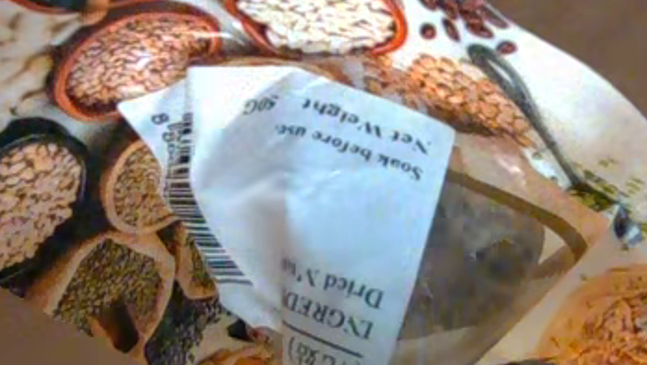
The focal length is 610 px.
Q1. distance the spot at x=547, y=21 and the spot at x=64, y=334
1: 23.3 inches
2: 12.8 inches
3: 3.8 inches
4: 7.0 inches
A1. 2

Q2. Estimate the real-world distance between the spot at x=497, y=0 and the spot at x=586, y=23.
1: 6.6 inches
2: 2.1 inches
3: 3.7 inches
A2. 2

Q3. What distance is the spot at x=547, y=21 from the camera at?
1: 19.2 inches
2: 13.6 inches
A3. 2

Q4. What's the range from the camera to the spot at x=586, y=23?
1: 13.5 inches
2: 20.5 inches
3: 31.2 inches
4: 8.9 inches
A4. 1

